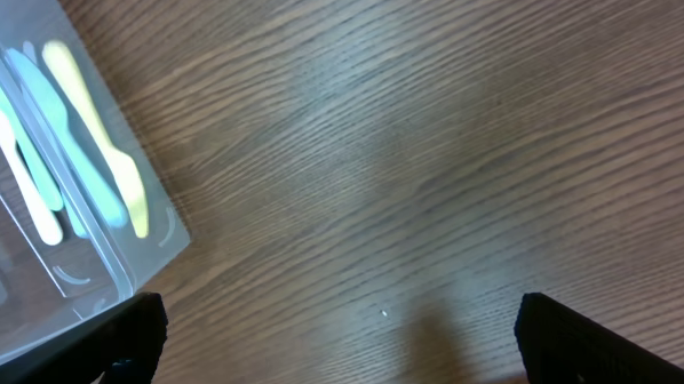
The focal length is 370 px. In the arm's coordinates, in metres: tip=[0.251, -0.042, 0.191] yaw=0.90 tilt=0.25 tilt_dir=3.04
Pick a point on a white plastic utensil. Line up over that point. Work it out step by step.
White plastic utensil: at (47, 225)
Spot straight below the gripper: (372, 167)
Offset right in the picture ≈ -0.298 m
Offset up in the picture ≈ -0.063 m
Picture right, in the arm's axes = (cos(yaw), sin(yaw)) = (cos(0.90), sin(0.90)) = (0.622, 0.783)
Picture up, in the arm's axes = (-sin(yaw), cos(yaw)) = (-0.783, 0.622)
Move = offset right × picture right + offset up × picture up = -0.298 × (0.622, 0.783) + (-0.063) × (-0.783, 0.622) = (-0.136, -0.273) m
Target = tip + move = (0.251, -0.042) + (-0.136, -0.273) = (0.115, -0.315) m
Length of the move = √((-0.136)² + (-0.273)²) = 0.305 m
Lined up before the move (within 0.02 m)? 0.305 ≥ 0.02, so no
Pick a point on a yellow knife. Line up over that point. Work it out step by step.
Yellow knife: at (60, 61)
Spot straight below the gripper: (372, 167)
Offset right in the picture ≈ -0.254 m
Offset up in the picture ≈ 0.082 m
Picture right, in the arm's axes = (cos(yaw), sin(yaw)) = (cos(0.90), sin(0.90)) = (0.622, 0.783)
Picture up, in the arm's axes = (-sin(yaw), cos(yaw)) = (-0.783, 0.622)
Move = offset right × picture right + offset up × picture up = -0.254 × (0.622, 0.783) + 0.082 × (-0.783, 0.622) = (-0.222, -0.148) m
Target = tip + move = (0.251, -0.042) + (-0.222, -0.148) = (0.029, -0.190) m
Length of the move = √((-0.222)² + (-0.148)²) = 0.267 m
Lined up before the move (within 0.02 m)? 0.267 ≥ 0.02, so no
